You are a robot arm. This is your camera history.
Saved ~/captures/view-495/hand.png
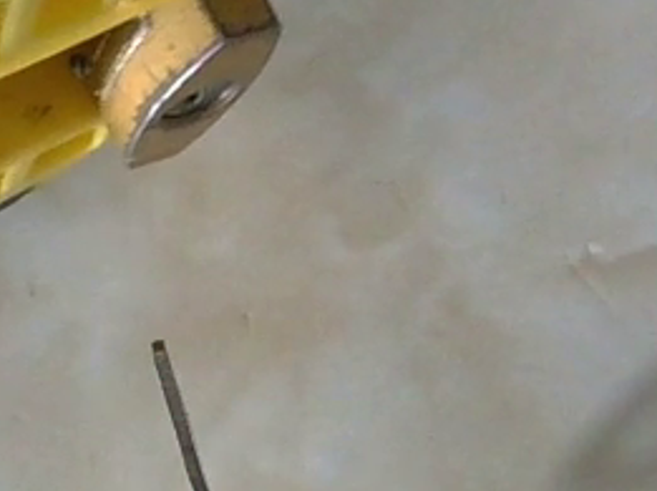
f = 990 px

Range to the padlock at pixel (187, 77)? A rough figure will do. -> 10 cm.
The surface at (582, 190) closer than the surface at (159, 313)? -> Yes.
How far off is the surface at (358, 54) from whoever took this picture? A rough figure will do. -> 13 cm.
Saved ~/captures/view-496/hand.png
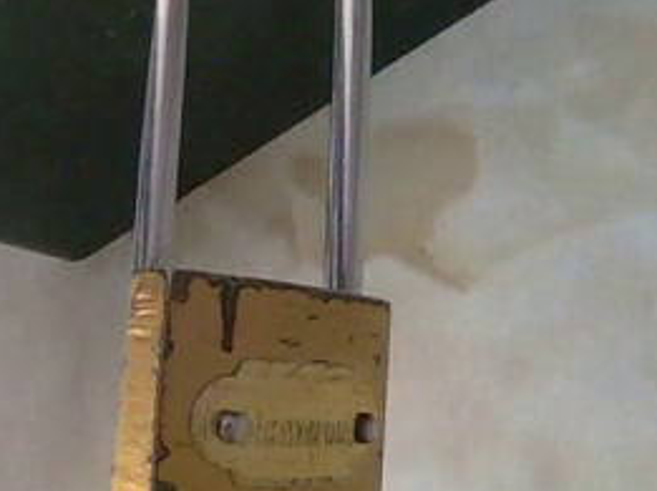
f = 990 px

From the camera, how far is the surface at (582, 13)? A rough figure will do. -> 15 cm.
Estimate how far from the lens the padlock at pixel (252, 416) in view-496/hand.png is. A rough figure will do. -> 9 cm.
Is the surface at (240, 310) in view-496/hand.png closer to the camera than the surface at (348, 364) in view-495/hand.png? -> Yes.
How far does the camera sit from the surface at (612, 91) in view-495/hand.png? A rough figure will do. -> 11 cm.
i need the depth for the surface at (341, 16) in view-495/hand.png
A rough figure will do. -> 14 cm.
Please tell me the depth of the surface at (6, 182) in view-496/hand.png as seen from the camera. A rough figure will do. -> 18 cm.
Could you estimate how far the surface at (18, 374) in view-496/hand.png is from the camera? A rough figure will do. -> 22 cm.
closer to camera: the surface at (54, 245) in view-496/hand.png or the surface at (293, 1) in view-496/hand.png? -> The surface at (293, 1) in view-496/hand.png.
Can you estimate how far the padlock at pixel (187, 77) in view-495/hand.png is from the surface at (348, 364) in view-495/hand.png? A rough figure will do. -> 4 cm.
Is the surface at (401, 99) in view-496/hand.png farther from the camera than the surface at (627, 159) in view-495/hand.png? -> Yes.
